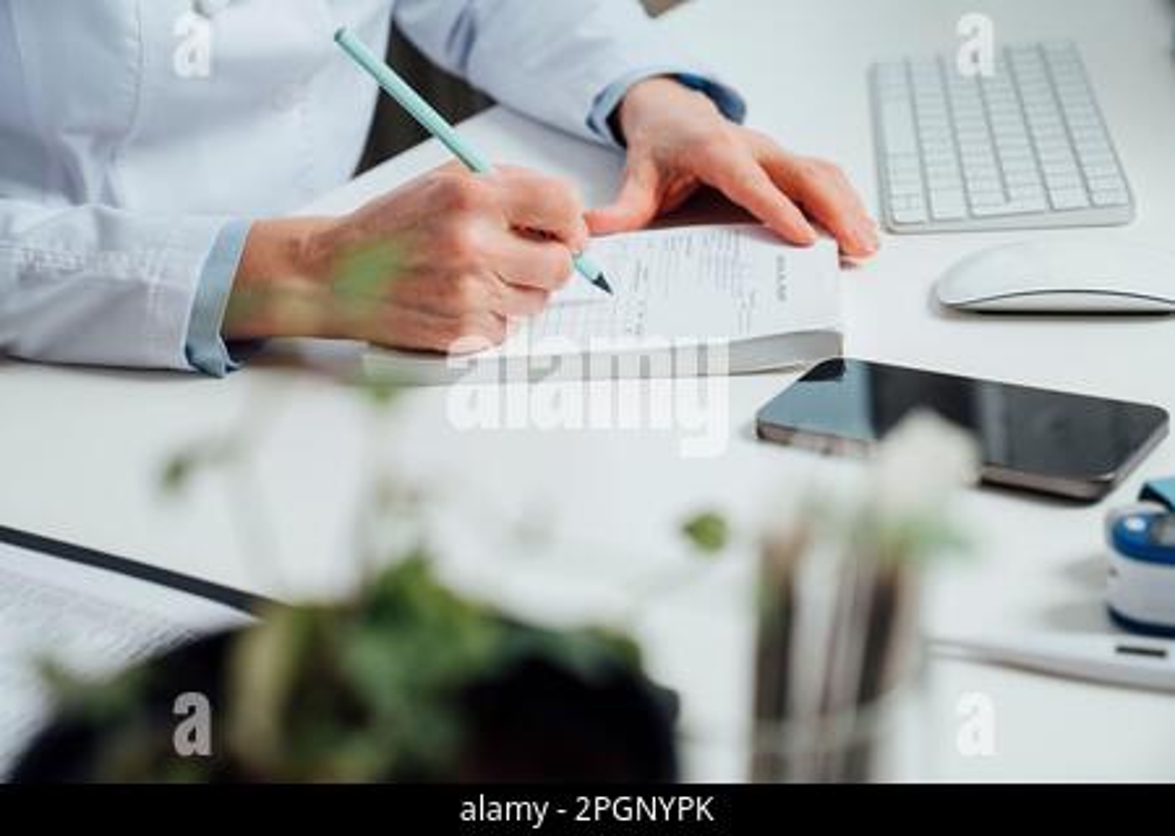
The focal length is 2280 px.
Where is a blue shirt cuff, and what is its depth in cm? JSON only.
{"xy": [215, 301], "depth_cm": 95.7}
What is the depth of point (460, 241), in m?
0.94
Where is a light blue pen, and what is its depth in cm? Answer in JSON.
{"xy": [439, 129], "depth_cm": 98.7}
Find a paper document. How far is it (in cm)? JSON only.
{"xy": [682, 304], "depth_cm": 95.7}
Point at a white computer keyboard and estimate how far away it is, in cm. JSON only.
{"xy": [996, 144], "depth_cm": 112.5}
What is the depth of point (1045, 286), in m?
0.95
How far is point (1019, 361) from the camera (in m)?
0.92
